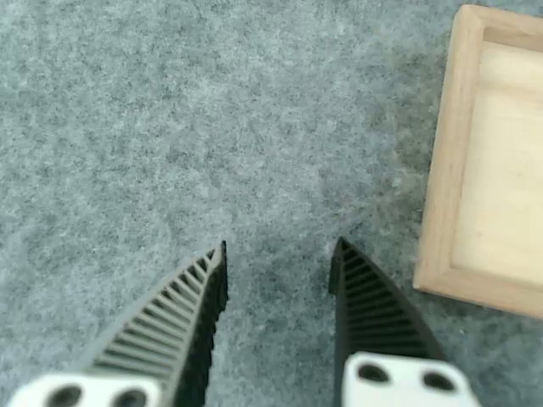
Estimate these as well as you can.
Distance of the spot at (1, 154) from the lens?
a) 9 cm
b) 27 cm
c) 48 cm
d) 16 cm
d
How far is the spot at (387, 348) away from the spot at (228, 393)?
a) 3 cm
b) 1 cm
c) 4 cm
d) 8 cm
d
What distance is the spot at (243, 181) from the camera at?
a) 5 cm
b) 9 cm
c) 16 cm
c
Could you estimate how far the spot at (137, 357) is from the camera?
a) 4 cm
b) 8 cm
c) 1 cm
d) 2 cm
b
